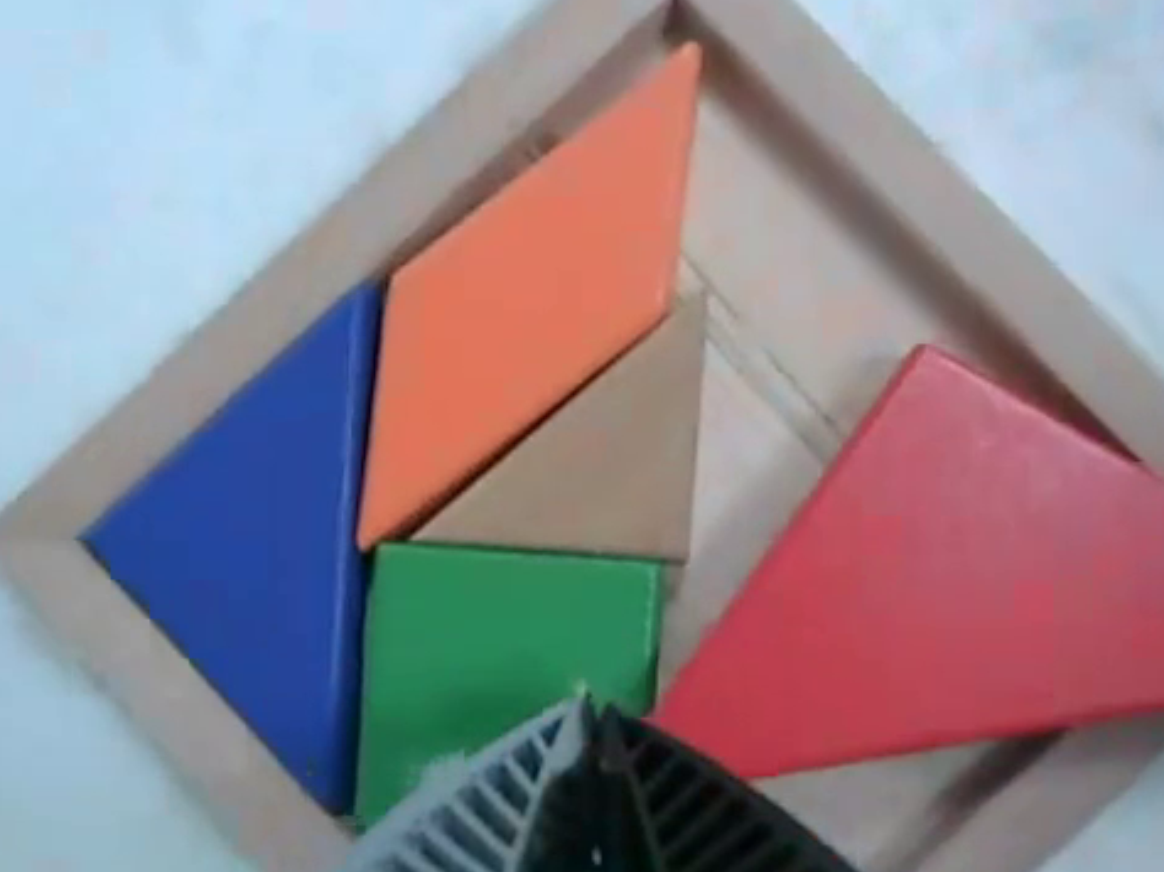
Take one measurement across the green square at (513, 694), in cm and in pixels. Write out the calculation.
True span ≈ 3.4 cm
Opposite edges: (363, 685), (649, 703)
Span in the image = √((649 - 363)² + (703 - 685)²) = 287 px
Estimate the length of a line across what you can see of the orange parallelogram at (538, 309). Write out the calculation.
True span ≈ 2.5 cm
Opposite edges: (464, 217), (593, 376)
Span in the image = √((593 - 464)² + (376 - 217)²) = 205 px
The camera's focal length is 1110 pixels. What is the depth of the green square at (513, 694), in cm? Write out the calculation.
Depth = focal length × true span / span in the image = 1110 × 3.4 / 287 = 13.1 cm
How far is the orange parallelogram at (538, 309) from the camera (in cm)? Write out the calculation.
Depth = focal length × true span / span in the image = 1110 × 2.5 / 205 = 13.5 cm
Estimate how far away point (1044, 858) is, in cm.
13.5
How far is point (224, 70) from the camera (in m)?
0.139
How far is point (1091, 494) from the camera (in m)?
0.124
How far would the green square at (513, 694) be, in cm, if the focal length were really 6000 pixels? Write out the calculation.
Depth = focal length × true span / span in the image = 6000 × 3.4 / 287 = 71.1 cm
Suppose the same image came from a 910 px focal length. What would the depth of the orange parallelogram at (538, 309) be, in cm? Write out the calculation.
Depth = focal length × true span / span in the image = 910 × 2.5 / 205 = 11.1 cm
